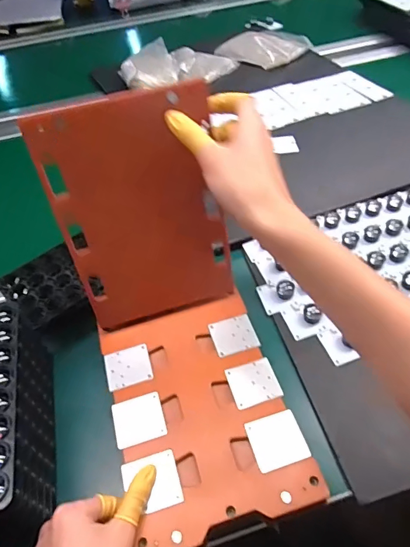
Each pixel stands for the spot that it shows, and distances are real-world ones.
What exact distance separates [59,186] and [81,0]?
1.199 metres

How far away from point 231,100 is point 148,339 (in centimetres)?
26.3

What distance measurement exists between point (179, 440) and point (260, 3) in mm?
1394

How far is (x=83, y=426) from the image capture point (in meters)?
0.448

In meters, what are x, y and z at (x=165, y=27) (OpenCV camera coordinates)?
(-0.126, -0.786, 1.316)

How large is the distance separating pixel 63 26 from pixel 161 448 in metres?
1.305

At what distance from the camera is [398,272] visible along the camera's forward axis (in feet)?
1.731

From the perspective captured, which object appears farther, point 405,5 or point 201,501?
point 405,5

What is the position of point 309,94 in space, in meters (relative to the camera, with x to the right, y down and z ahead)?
(0.209, -0.358, 0.824)

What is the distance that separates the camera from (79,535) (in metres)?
0.313

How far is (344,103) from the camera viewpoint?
78.8 centimetres

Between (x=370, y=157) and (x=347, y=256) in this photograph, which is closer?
(x=347, y=256)

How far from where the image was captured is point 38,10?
1.322 meters

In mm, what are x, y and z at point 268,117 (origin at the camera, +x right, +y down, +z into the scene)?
(120, -293, 773)

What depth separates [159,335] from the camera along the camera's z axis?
467 millimetres

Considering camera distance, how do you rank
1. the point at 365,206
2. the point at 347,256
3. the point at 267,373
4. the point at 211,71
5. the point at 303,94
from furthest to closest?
the point at 211,71 > the point at 303,94 > the point at 365,206 > the point at 267,373 > the point at 347,256

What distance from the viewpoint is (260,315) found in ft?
1.656

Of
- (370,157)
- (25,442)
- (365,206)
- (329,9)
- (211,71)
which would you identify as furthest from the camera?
(329,9)

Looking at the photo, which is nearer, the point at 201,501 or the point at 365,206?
the point at 201,501

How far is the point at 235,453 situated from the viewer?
1.235ft

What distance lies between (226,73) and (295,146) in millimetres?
329

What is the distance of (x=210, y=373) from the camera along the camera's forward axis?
431 mm

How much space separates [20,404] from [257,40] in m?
0.923
